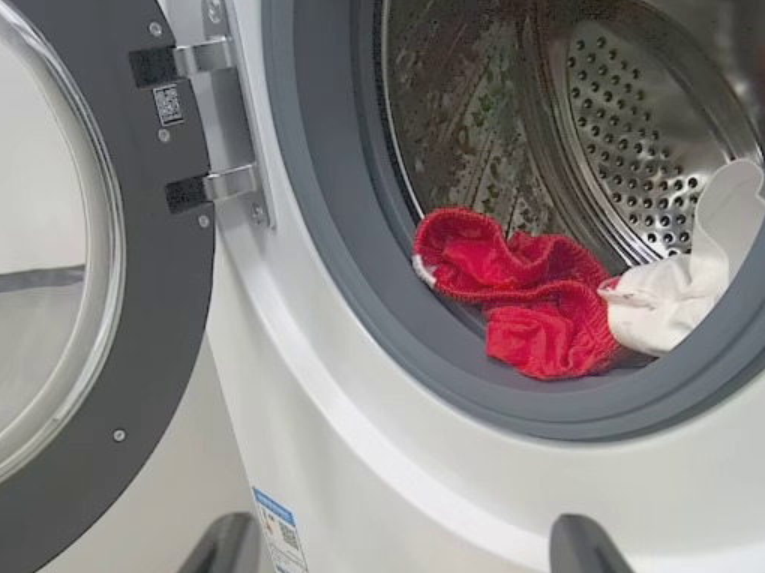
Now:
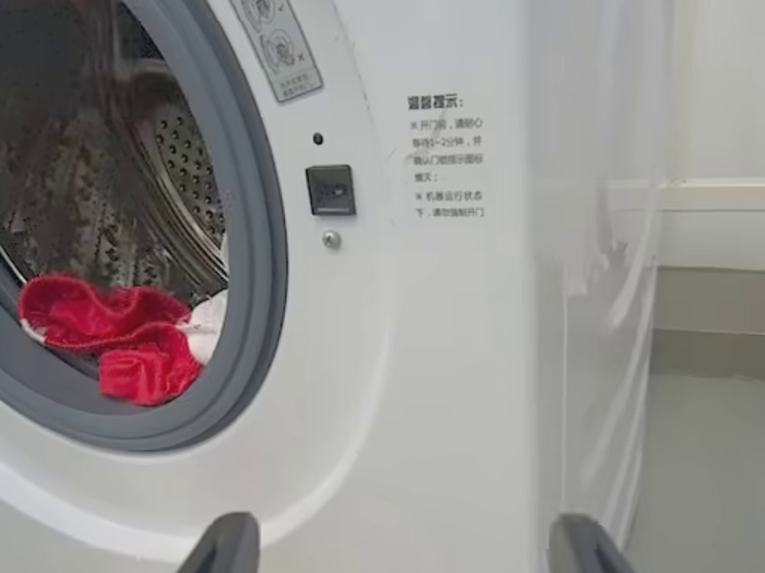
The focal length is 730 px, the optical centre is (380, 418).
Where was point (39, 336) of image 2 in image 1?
[429, 276]
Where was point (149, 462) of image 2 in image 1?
[528, 447]
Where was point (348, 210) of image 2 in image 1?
out of view
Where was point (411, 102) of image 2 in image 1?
out of view
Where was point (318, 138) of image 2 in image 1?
out of view
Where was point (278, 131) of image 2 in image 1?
out of view
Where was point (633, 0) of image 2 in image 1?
out of view
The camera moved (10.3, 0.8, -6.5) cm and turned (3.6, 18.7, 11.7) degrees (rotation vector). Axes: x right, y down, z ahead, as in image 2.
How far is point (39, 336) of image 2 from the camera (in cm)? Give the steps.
In image 1: (429, 276)
Lens distortion: small
With the camera's turn undone = (429, 276) rotated by (-3.6, -18.7, -11.7) degrees = (162, 336)
Shift in x = 162 - 39 = 123 px
Pixels from centre = 162 - 380 = -218 px
Depth = (focal length * move right - pixels from centre * move ahead) / shift = (730 * 10.3 - (-218) * (-6.5)) / 123 = (7519 - 1417) / 123 = 6102 / 123 = 49.6 cm
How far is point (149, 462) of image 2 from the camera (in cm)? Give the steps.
In image 1: (528, 447)
Lens distortion: small
With the camera's turn undone = (528, 447) rotated by (-3.6, -18.7, -11.7) degrees = (296, 486)
Shift in x = 296 - 149 = 147 px
Pixels from centre = 296 - 380 = -84 px
Depth = (focal length * move right - pixels from centre * move ahead) / shift = (730 * 10.3 - (-84) * (-6.5)) / 147 = (7519 - 546) / 147 = 6973 / 147 = 47.4 cm
